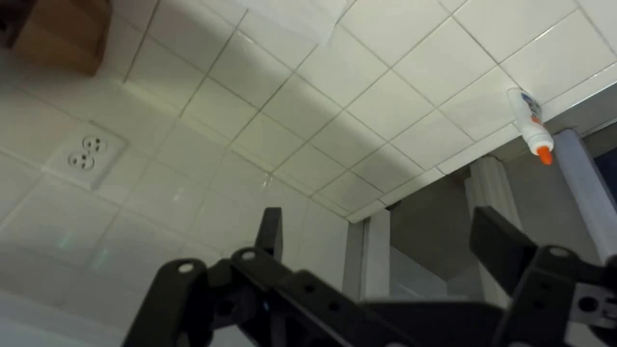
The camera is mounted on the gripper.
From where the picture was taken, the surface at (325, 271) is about 77.0cm away.
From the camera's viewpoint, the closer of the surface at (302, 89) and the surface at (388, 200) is the surface at (302, 89).
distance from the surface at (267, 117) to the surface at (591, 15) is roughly 50.8cm
